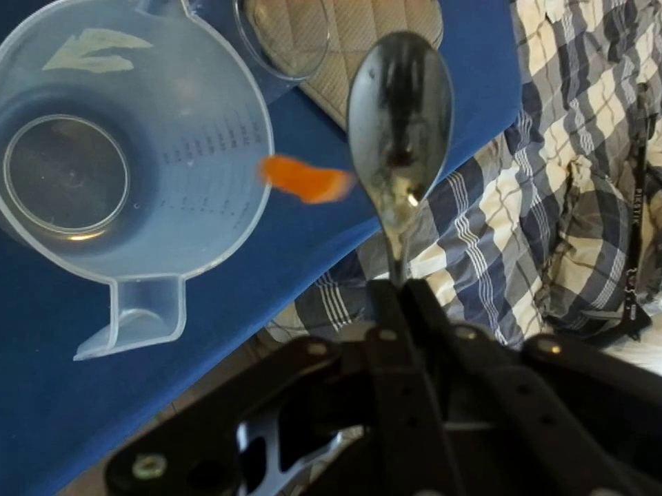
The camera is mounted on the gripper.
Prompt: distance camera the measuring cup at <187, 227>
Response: About 30.4 cm.

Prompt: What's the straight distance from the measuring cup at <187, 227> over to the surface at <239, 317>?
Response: About 12.0 cm.

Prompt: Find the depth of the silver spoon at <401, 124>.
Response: About 16.6 cm.

